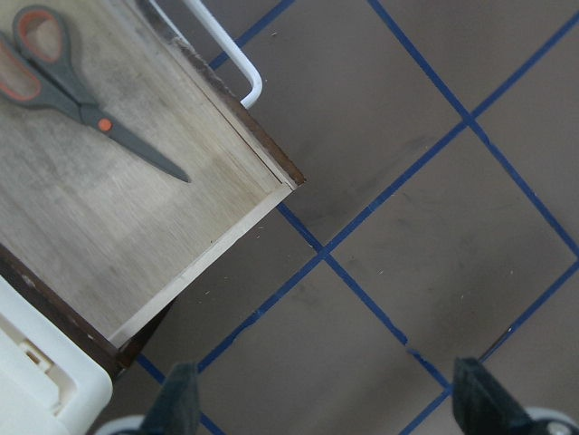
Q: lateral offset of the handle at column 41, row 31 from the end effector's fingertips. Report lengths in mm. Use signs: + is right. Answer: -220
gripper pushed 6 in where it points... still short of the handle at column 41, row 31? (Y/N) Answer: Y.
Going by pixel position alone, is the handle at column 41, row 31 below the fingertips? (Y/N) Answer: N.
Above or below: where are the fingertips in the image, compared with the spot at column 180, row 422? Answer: Above.
